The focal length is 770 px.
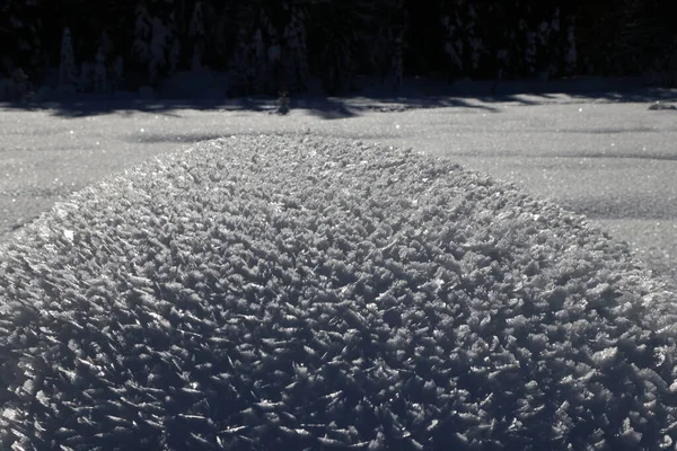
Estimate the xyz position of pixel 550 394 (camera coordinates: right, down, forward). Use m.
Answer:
(0.23, 0.18, 0.84)

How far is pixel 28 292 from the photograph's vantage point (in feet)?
3.28

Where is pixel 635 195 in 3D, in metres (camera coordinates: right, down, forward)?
(0.86, -0.09, 2.21)

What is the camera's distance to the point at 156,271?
960 millimetres

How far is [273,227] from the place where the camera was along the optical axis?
1.04m

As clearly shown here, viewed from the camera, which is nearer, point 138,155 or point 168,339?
point 168,339

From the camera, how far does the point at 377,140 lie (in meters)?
3.37

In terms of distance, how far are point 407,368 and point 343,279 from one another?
0.15 meters

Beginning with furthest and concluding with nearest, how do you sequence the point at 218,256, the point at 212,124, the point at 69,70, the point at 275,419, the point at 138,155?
1. the point at 69,70
2. the point at 212,124
3. the point at 138,155
4. the point at 218,256
5. the point at 275,419

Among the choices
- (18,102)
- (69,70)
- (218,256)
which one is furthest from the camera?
(69,70)

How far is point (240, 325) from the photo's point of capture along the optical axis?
0.87 m

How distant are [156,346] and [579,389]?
0.47 m

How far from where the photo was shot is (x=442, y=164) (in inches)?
55.1

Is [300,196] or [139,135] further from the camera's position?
[139,135]

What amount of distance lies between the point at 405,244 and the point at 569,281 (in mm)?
221

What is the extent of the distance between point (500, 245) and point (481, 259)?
0.19ft

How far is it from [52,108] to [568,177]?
3.62 meters

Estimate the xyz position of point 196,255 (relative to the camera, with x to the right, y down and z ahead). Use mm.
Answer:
(-179, 38, 969)

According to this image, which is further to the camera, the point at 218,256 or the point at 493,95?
the point at 493,95

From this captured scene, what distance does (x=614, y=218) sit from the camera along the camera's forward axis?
6.70 ft

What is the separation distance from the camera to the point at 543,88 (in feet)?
22.0

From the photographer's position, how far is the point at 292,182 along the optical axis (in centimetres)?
118

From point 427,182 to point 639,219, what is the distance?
1.01 metres
